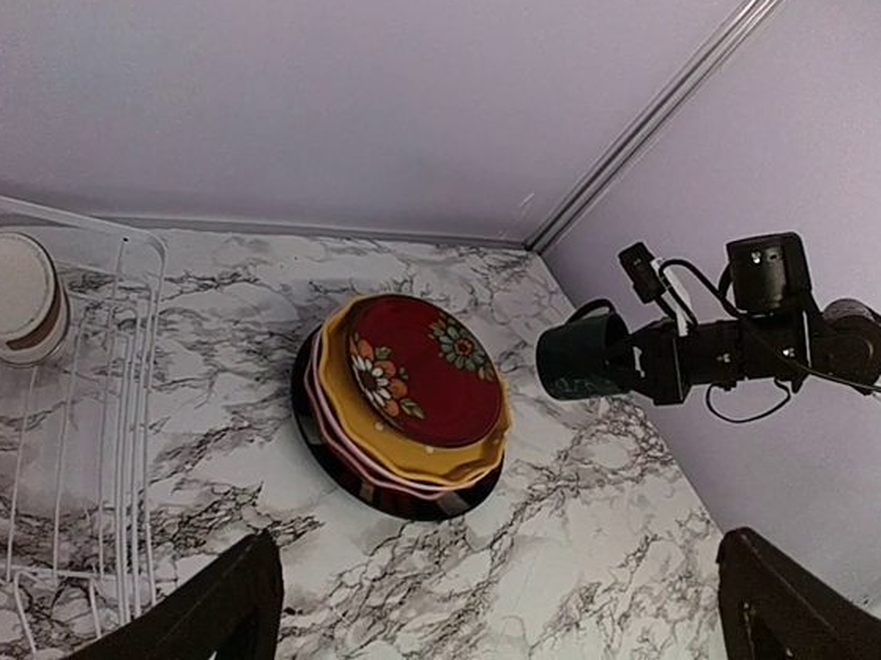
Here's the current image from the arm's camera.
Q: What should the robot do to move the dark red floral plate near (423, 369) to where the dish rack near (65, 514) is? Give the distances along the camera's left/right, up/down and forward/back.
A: left 223 mm; down 79 mm; back 225 mm
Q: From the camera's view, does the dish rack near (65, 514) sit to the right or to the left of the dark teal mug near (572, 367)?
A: left
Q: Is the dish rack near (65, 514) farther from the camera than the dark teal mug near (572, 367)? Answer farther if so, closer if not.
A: closer
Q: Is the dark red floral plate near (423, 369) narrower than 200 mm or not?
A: yes
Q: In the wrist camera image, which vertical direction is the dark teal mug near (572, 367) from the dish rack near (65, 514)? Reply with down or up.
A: up
